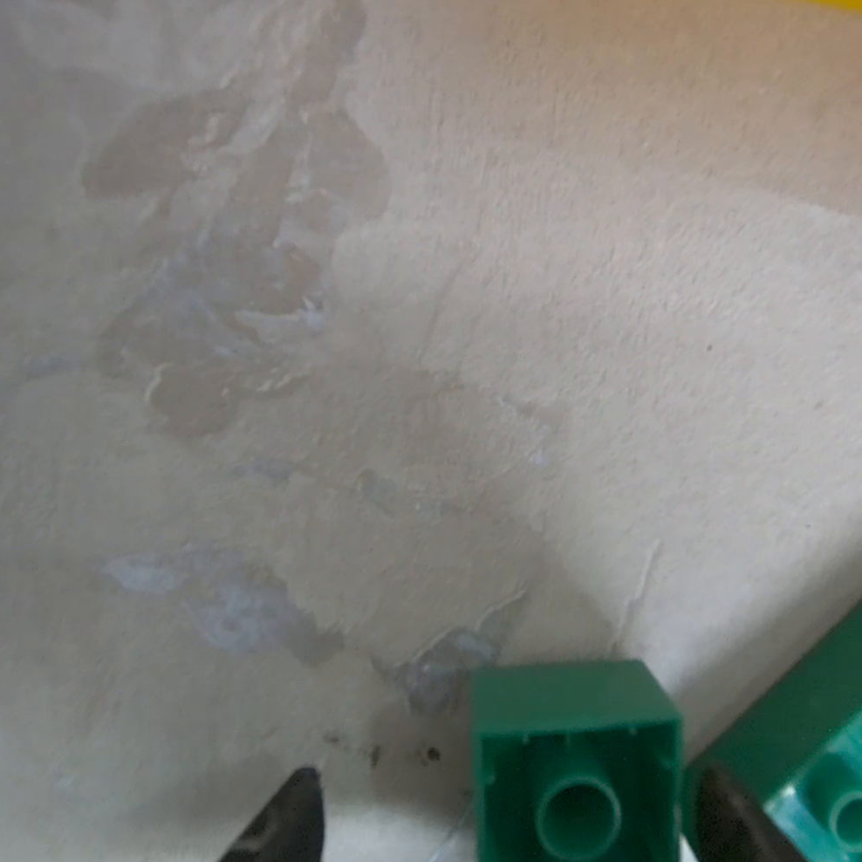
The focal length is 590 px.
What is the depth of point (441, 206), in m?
0.101
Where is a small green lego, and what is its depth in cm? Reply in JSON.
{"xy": [578, 821], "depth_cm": 9.2}
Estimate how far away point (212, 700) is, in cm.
10.5
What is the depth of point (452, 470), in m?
0.105
